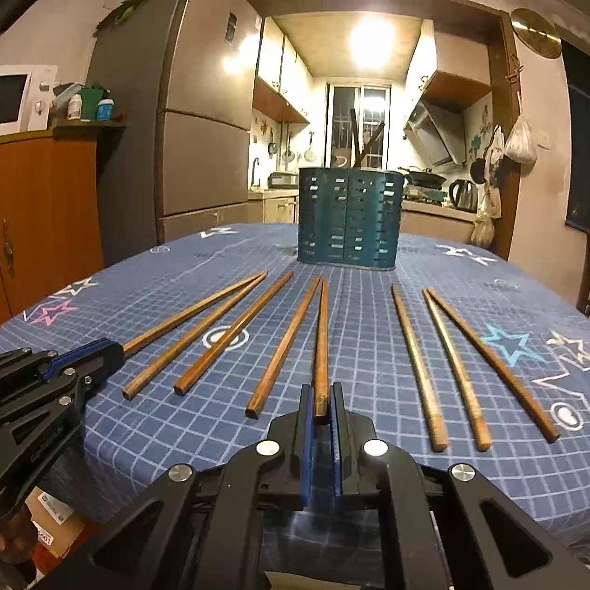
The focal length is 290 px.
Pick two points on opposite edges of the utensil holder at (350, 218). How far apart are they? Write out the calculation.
Physical size ≈ 14.9 cm
Edges: (297, 212), (400, 221)
Size in the image = √((400 - 297)² + (221 - 212)²) = 103 px
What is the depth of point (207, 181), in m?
0.918
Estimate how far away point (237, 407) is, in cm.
14.7
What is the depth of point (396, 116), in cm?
278.9
